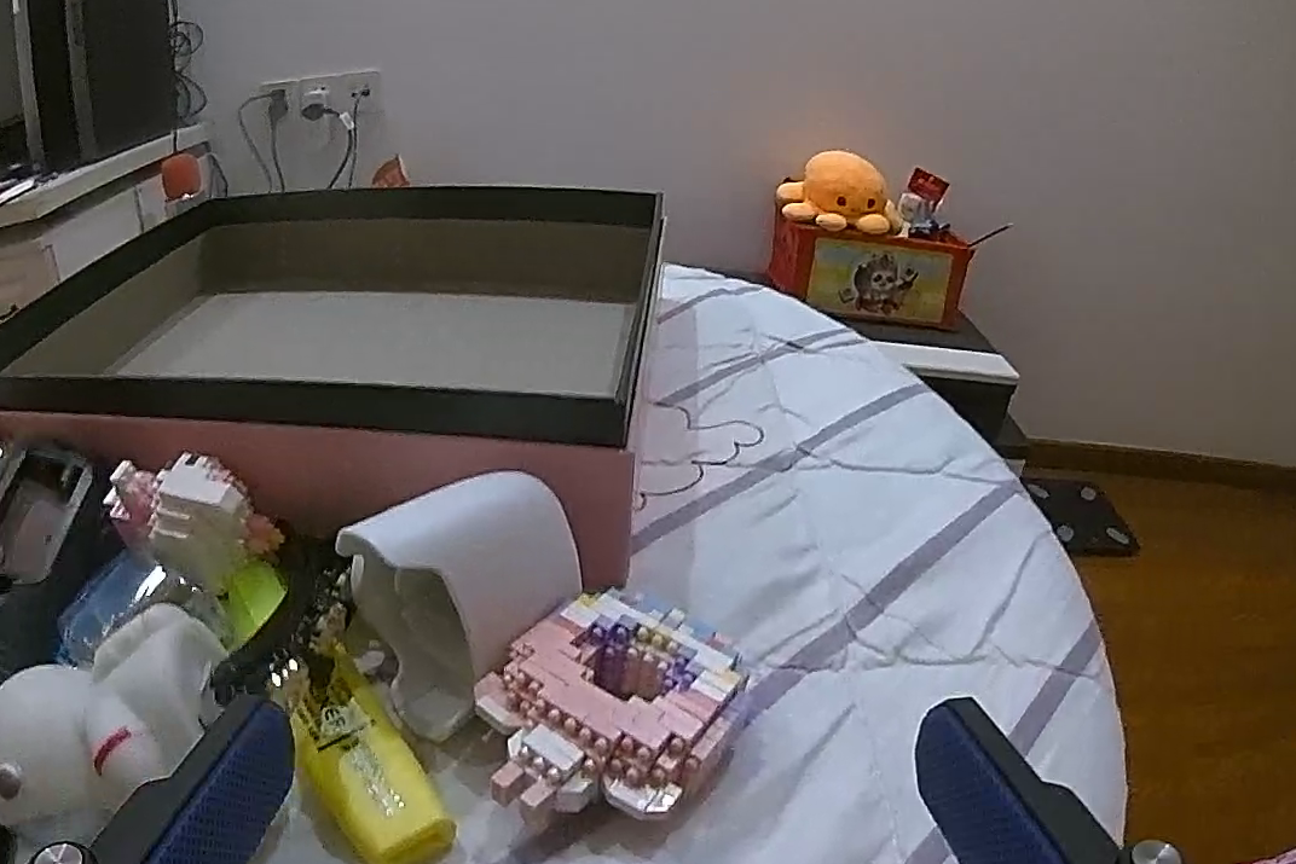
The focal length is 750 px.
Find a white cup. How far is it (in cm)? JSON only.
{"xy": [470, 585], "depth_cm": 15.6}
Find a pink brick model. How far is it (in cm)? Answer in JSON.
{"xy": [628, 712], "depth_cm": 14.6}
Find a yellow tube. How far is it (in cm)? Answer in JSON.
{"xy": [368, 772], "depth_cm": 14.4}
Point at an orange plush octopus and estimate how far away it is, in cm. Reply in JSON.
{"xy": [845, 186], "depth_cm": 106.5}
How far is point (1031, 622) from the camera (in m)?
0.194
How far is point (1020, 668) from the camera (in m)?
0.179
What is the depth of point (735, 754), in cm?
16.1
